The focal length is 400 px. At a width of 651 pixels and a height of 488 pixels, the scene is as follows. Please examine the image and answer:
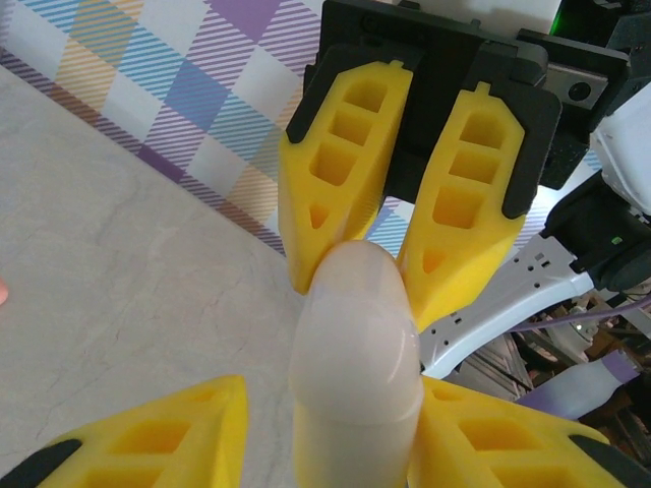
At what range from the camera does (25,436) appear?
1.030ft

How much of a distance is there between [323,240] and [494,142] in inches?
2.06

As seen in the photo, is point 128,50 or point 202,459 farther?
point 128,50

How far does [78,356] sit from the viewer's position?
0.381 m

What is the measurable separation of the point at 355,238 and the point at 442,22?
0.072 m

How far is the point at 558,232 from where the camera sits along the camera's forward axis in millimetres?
394

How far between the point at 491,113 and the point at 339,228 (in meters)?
0.050

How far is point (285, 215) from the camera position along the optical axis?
102 millimetres

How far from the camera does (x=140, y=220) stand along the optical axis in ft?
1.848

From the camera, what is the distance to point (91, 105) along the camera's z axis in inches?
27.76

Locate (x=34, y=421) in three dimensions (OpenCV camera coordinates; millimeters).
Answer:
(-234, 144, 324)

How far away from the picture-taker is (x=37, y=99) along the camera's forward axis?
60.8cm

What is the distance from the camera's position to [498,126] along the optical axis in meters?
0.101

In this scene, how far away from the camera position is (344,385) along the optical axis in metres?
0.062

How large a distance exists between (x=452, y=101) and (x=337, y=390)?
0.102 meters

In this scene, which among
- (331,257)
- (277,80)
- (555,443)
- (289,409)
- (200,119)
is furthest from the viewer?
(200,119)

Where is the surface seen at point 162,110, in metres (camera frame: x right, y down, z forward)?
(-0.276, -0.236, 0.695)

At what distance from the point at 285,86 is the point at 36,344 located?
1.631ft

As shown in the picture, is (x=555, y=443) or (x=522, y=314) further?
(x=522, y=314)

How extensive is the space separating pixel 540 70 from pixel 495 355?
1009 millimetres

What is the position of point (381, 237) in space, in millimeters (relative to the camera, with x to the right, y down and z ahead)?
(118, -15, 762)

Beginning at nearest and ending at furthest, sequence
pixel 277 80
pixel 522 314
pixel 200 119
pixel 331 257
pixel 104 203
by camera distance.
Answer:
pixel 331 257 → pixel 522 314 → pixel 104 203 → pixel 277 80 → pixel 200 119

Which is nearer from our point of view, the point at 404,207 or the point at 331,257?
the point at 331,257
